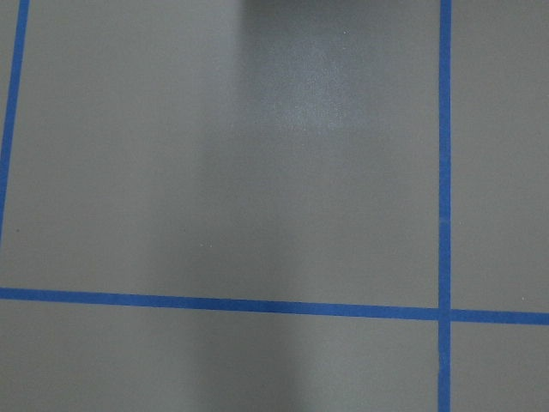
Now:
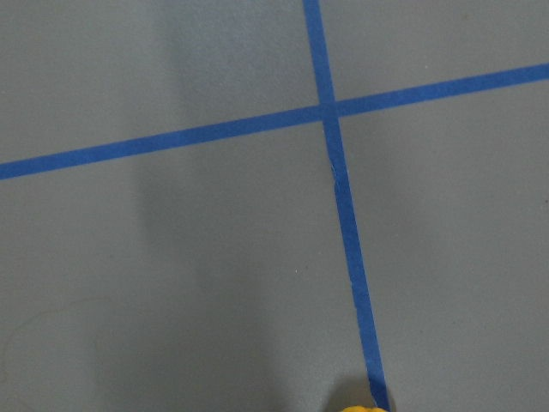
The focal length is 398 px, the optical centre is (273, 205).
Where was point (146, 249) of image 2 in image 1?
[286, 385]
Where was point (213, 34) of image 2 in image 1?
[367, 237]
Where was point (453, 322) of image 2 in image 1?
out of view
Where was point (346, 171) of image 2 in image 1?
[449, 362]
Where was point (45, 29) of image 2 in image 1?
[245, 206]
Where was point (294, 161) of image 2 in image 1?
[410, 345]
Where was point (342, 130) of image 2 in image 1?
[451, 330]
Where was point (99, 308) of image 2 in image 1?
out of view
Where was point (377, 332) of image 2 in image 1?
out of view
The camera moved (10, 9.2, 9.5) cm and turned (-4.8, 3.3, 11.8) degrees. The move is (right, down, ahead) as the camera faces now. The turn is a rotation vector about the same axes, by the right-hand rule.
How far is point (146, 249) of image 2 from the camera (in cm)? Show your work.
In image 1: (286, 385)
Lens distortion: small
Without the rotation = (286, 385) rotated by (4.8, -3.3, -11.8) degrees = (295, 342)
Disparity in x = 295 - 146 = 149 px
Pixels from centre = 295 - 273 = 22 px
Depth = (focal length * move right - pixels from centre * move ahead) / disparity = (398 * 10 - 22 * 9.5) / 149 = (3980 - 209) / 149 = 3771 / 149 = 25.3 cm
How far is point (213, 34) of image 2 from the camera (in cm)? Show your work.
In image 1: (367, 237)
Lens distortion: small
Without the rotation = (367, 237) rotated by (4.8, -3.3, -11.8) degrees = (344, 186)
Disparity in y = 186 - 34 = 152 px
Pixels from centre = 186 - 205 = -19 px
Depth = (focal length * move down - pixels from centre * move ahead) / disparity = (398 * 9.2 - (-19) * 9.5) / 152 = (3661.6 - (-180.5)) / 152 = 3842.1 / 152 = 25.3 cm
